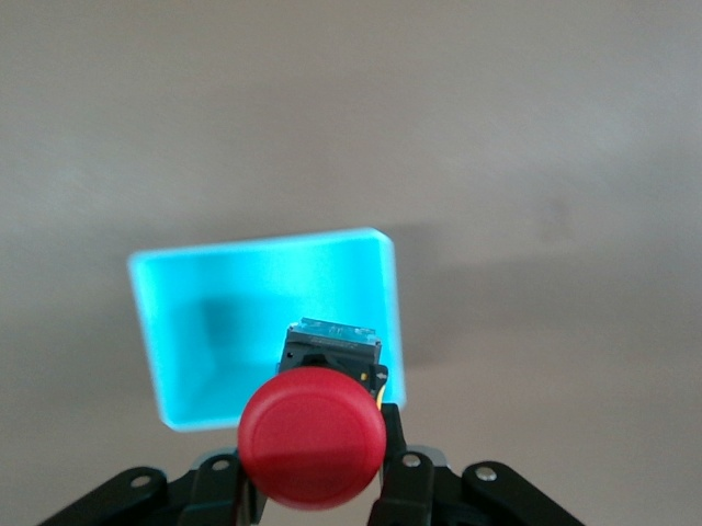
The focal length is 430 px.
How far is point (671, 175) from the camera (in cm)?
30.1
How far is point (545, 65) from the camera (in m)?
0.28
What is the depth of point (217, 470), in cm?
11.4
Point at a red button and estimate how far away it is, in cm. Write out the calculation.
Pixel: (313, 426)
Edges: (238, 438), (385, 438)
Size in the image = 385 - 238 = 147 px
Physical size: about 3.9 cm
Distance = focal length * physical size / size in the image = 430 * 3.9 / 147 = 11.4 cm
